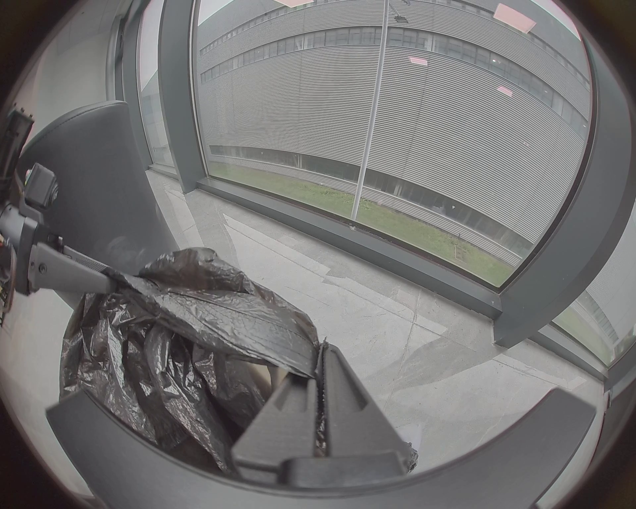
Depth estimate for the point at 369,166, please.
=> approximately 40.7 cm
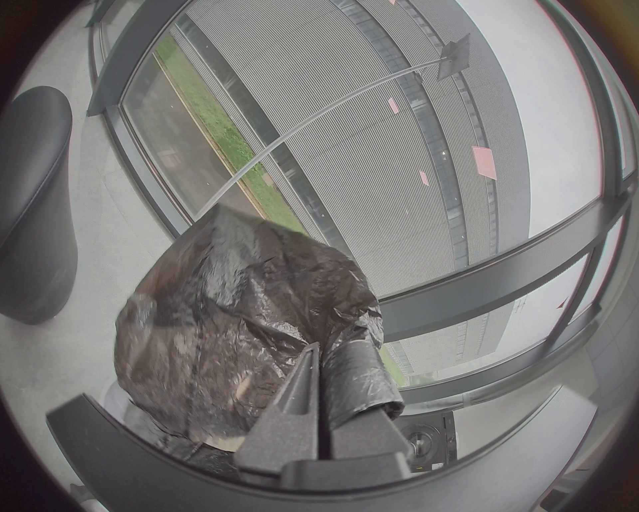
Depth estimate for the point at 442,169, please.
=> approximately 43.6 cm
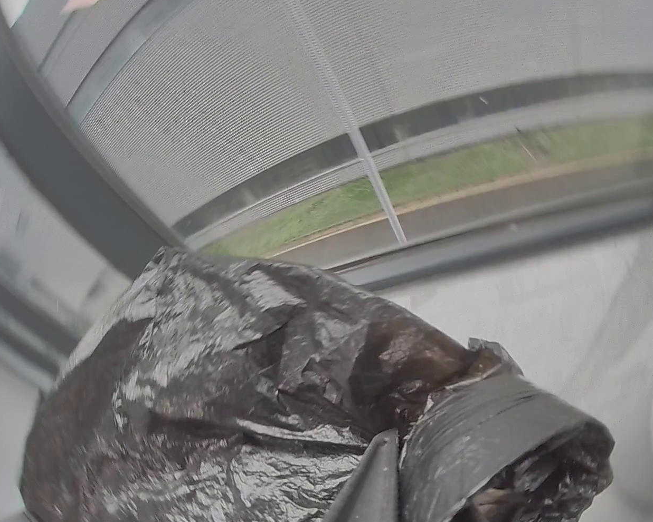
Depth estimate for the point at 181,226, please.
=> approximately 72.4 cm
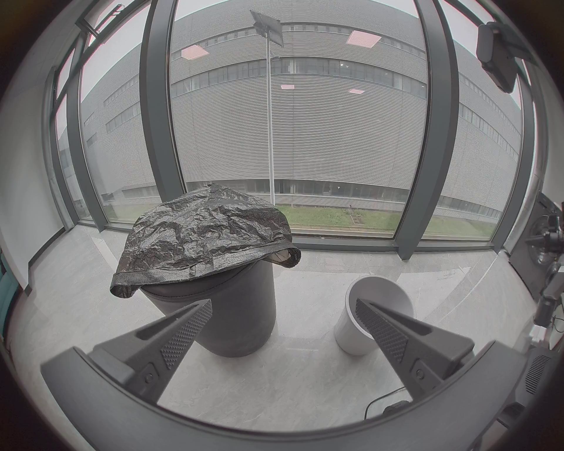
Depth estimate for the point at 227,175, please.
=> approximately 79.1 cm
